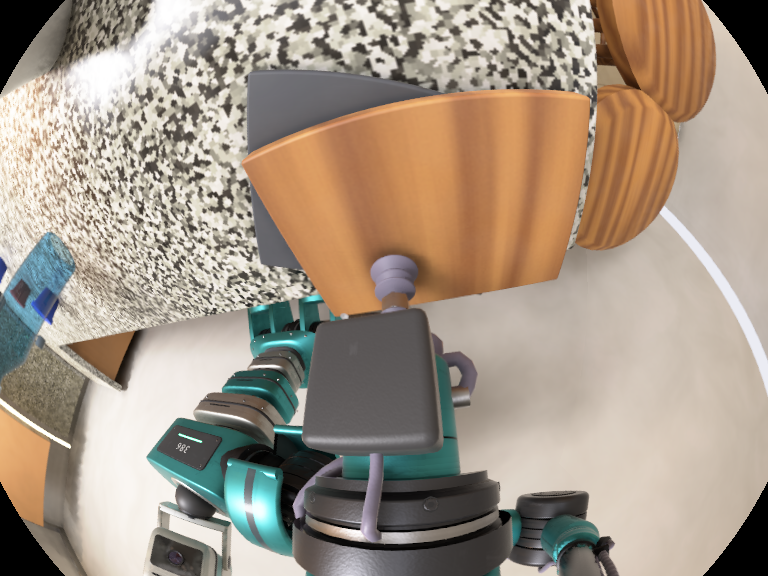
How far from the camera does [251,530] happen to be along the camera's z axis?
0.519ft

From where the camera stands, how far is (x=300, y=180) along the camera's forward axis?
10.3 centimetres

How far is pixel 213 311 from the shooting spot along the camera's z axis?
225mm

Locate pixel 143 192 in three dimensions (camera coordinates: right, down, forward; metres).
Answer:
(-0.174, -0.069, 0.120)

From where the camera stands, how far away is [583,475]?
39.3 centimetres

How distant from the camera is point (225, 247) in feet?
0.540

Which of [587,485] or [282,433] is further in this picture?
[587,485]

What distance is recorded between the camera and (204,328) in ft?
3.769

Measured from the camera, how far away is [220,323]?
1135 millimetres

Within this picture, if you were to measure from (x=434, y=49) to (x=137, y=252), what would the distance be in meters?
0.273

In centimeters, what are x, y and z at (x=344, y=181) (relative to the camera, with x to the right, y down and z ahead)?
(-1.7, -4.6, 10.5)

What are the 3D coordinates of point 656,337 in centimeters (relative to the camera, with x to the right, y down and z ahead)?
(92.5, 16.8, 51.6)

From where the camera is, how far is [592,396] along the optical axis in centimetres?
51.6

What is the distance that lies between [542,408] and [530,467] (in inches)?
6.49

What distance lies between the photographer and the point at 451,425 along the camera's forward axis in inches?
2.87

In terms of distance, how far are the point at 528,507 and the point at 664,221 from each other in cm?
160.7

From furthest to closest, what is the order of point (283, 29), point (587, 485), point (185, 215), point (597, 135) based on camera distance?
point (587, 485) > point (597, 135) > point (185, 215) > point (283, 29)

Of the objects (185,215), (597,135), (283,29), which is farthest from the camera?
(597,135)

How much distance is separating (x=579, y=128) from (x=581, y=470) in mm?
753

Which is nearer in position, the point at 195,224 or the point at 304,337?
the point at 195,224

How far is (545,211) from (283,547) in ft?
1.196

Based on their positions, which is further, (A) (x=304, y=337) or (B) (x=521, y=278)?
(A) (x=304, y=337)

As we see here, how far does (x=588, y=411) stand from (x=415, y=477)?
0.761 metres
